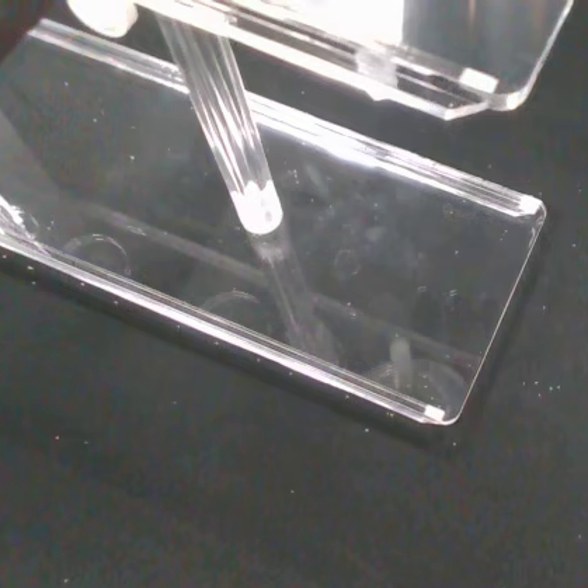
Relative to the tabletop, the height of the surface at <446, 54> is 177 millimeters.
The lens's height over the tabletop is 294 millimeters.
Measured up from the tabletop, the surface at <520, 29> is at 177 millimeters.
